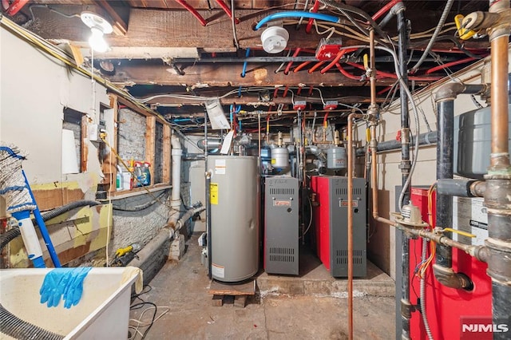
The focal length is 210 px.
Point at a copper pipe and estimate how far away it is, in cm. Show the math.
Pixel: (500, 103)
Opposite edges: (500, 36), (500, 167)
Apparent size = 167 − 36 = 131 px
Real size ≈ 42.0 cm
Depth = focal length × real size / apparent size = 210 × 42.0 / 131 = 67.3 cm
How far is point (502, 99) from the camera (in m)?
0.68
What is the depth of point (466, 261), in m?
0.88
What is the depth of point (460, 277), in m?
0.88
